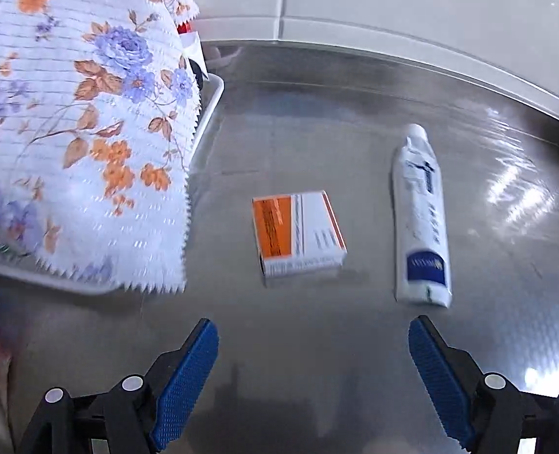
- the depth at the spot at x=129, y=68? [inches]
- around 5.9 in
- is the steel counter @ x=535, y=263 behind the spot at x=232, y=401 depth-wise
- yes
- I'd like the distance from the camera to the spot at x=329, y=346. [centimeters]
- around 15.6 cm
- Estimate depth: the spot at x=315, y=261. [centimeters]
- around 17.5 cm
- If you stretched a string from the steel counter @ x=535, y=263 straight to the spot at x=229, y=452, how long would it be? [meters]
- around 0.276 m
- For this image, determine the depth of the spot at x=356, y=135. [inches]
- around 10.7 in
